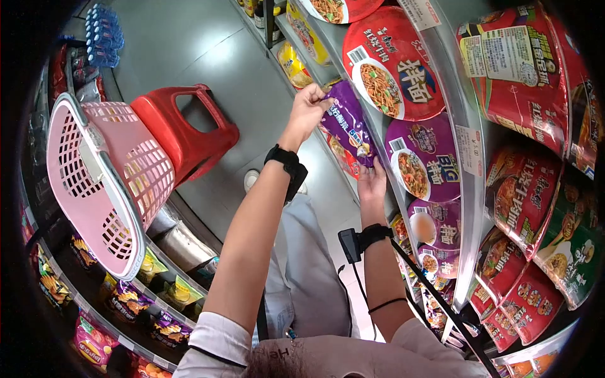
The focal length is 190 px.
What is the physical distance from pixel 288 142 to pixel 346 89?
15.4 cm

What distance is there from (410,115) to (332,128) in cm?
17.2

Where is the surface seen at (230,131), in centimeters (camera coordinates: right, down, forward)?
(-37.7, -24.2, 79.0)

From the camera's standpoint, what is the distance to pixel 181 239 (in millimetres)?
760

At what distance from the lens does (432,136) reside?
276 mm

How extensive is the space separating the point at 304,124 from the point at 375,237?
0.252m

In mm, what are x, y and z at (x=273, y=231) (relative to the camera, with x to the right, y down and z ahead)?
(-54, 62, 251)

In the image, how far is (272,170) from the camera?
0.873 feet

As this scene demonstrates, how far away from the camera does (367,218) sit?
389mm

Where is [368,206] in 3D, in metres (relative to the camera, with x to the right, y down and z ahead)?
(0.114, 0.045, 0.396)

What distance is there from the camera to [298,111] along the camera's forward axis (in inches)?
12.21

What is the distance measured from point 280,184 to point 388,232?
0.238 metres

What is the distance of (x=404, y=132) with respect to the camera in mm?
315

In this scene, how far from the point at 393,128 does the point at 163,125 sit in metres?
0.553

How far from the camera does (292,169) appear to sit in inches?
12.06

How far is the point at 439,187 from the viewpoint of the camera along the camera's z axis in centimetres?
32.2

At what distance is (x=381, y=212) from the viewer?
0.384 metres
